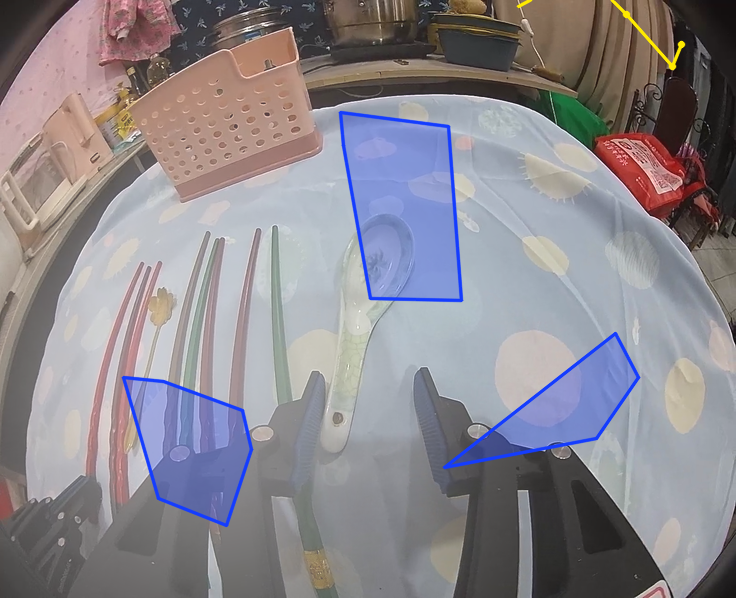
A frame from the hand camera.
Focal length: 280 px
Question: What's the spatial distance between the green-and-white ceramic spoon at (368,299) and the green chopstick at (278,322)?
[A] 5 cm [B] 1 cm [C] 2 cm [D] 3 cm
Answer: A

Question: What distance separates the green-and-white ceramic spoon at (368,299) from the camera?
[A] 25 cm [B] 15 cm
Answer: B

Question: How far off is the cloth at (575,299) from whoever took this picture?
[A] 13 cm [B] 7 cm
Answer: A

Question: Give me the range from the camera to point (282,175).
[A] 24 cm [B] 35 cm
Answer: A

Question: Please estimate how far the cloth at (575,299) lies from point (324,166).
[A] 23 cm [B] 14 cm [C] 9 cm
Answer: A

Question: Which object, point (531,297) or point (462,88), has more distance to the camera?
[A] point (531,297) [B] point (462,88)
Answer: B

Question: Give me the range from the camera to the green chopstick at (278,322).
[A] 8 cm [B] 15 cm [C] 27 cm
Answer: B

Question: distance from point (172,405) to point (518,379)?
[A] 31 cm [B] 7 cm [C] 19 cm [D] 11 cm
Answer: C

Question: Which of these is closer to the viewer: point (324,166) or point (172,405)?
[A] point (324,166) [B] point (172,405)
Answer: B

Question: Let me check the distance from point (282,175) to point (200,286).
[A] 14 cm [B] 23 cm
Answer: A

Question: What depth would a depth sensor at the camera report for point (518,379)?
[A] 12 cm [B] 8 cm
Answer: A

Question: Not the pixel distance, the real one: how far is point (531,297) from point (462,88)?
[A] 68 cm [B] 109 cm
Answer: A

